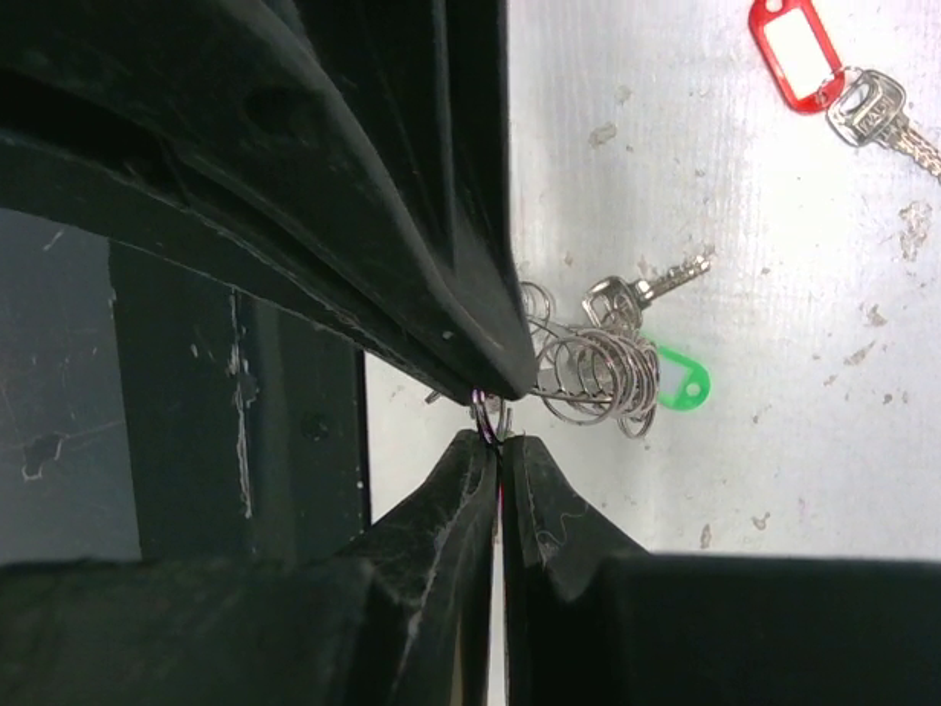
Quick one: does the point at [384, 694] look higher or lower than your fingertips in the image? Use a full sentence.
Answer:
In the image, the point at [384, 694] appears lower than the fingertips.
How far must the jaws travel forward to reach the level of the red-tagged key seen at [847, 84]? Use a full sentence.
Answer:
The forward distance from the fingertips along the gripper's pointing direction to the red-tagged key seen at [847, 84] is 0.153 m.
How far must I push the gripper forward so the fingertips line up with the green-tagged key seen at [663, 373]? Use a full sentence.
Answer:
Along where the gripper points, the separation between its tips and the green-tagged key seen at [663, 373] is 0.094 m.
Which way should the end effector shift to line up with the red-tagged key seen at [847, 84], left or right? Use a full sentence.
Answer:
To grasp the red-tagged key seen at [847, 84], the jaws have to slide right.
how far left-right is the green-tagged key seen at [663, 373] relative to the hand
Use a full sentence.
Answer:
Measured left/right from the fingertips, the green-tagged key seen at [663, 373] sits 0.067 m right.
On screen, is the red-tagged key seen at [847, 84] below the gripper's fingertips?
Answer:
No.
